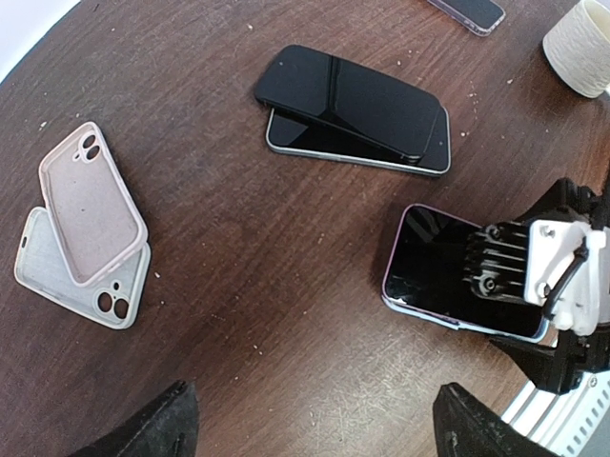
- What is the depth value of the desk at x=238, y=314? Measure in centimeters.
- 22.5 cm
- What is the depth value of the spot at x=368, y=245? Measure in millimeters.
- 235 mm
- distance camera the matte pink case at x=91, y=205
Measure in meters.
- 0.223 m
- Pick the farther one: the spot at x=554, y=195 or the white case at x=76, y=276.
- the white case at x=76, y=276
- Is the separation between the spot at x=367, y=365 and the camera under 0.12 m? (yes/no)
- no
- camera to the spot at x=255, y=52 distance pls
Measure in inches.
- 10.4 in
